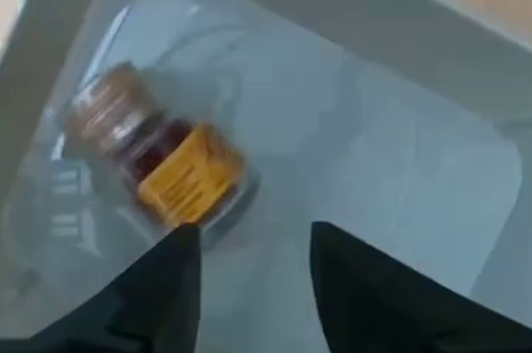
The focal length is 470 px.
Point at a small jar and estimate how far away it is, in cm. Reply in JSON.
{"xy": [189, 177], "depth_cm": 13.9}
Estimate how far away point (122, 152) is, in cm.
14.8
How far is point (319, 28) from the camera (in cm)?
17.4
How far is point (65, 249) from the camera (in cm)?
17.0
